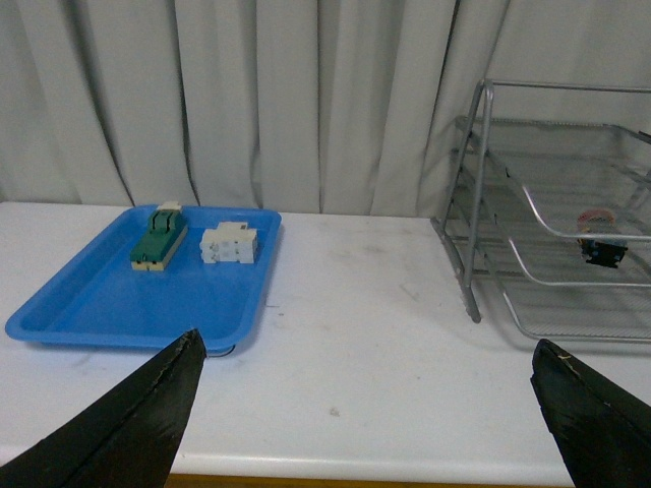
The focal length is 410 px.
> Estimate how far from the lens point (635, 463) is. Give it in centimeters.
6.9 centimeters or so.
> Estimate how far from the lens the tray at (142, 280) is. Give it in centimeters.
55.6 centimeters or so.
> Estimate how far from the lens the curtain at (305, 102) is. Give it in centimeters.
61.2 centimeters or so.
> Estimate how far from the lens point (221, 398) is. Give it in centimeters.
39.5 centimeters or so.
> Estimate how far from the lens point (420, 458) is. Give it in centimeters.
34.9 centimeters or so.
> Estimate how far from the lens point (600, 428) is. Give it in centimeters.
7.6 centimeters or so.
